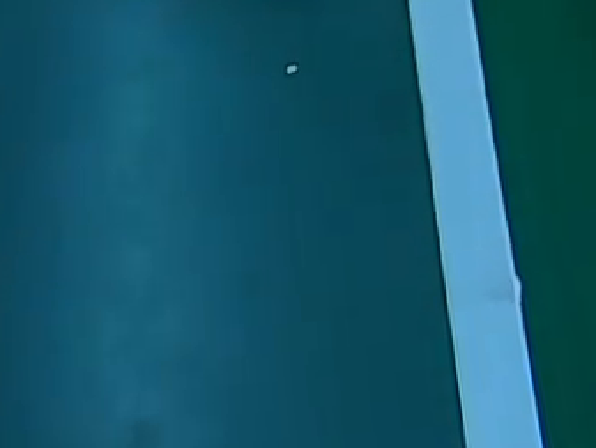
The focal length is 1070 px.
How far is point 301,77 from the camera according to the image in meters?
0.678

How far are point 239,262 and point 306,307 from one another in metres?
0.048

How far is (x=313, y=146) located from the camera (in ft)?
2.156

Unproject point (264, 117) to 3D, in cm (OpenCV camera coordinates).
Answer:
(-2.1, -6.7, 67.4)

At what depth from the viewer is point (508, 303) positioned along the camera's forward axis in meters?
0.643

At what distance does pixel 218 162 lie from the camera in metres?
0.668

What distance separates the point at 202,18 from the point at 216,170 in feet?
0.369

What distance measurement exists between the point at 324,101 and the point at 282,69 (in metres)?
0.038

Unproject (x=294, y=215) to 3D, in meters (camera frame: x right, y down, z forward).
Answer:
(-0.002, -0.005, 0.642)

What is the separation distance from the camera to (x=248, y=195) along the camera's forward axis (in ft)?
2.139

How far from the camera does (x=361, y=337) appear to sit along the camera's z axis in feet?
2.018

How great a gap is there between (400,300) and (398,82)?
137 mm

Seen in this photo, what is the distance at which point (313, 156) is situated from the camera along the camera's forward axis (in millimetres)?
654

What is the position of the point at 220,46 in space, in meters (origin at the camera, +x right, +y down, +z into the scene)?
(-0.051, -0.116, 0.698)

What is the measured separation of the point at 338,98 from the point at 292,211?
0.079 metres

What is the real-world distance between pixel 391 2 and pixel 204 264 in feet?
0.678

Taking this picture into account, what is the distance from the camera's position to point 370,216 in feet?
2.069

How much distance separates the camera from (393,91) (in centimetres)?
66.0
